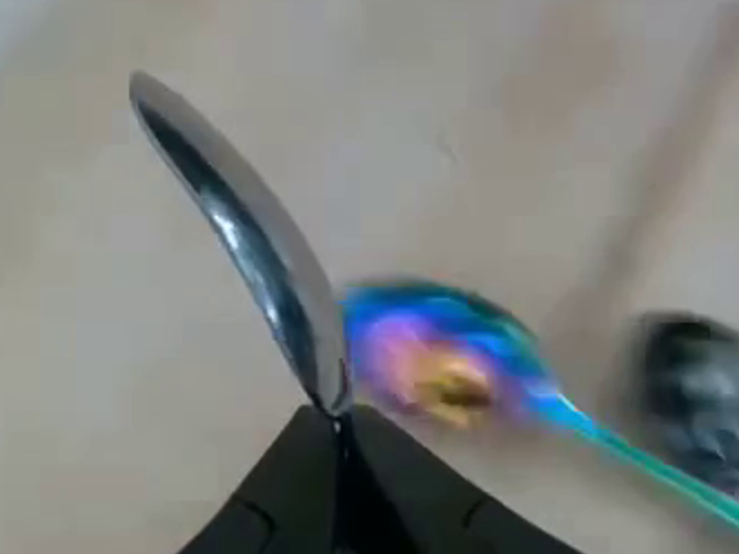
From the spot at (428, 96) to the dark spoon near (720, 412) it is 12.0 cm.
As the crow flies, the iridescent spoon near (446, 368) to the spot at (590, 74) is 11.2 cm.
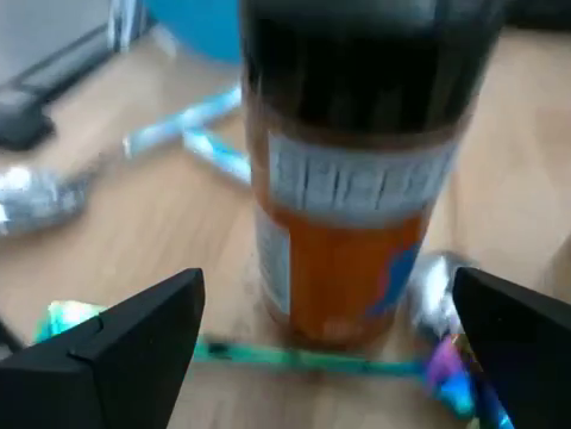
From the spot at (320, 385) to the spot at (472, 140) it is 15.6 cm.
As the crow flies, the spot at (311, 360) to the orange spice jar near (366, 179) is 7.3 cm.
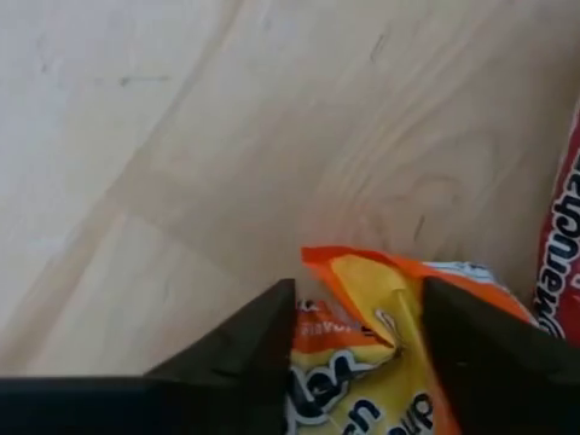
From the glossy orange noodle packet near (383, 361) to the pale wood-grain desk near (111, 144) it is 9.6 cm.
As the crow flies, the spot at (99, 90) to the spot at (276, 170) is 5.5 cm.
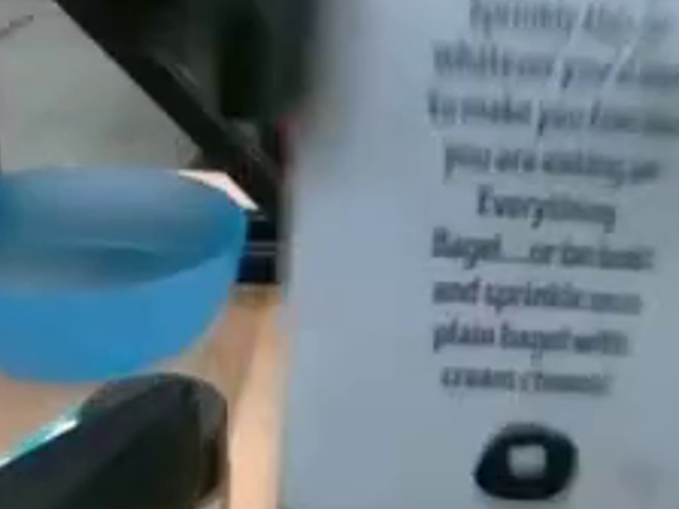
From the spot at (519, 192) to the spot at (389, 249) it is 1.2 cm.
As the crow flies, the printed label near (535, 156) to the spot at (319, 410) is 3.0 cm.
